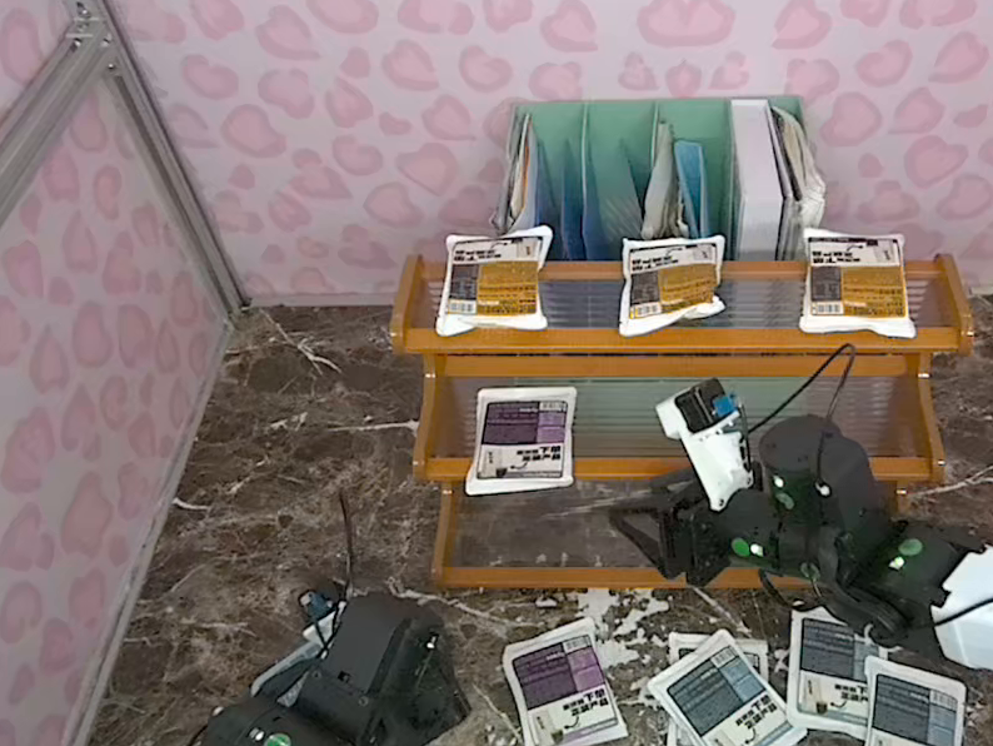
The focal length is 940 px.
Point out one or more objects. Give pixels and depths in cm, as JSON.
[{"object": "green file organizer", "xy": [746, 173], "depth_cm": 97.6}]
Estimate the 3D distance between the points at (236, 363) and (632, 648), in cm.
62.9
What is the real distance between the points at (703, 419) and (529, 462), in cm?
23.4
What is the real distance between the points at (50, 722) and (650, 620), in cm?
59.3
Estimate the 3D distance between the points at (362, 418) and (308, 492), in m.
0.113
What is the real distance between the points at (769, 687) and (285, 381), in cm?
68.8
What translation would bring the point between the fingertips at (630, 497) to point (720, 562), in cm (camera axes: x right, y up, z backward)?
7.0, -4.2, 6.4
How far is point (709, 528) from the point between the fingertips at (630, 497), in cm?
10.4
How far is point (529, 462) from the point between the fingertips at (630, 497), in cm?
12.4
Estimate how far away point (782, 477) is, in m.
0.622
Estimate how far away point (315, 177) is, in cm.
113.5
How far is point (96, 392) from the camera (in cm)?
99.5
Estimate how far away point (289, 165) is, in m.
1.122
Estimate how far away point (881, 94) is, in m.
1.060
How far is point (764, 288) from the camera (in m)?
1.041
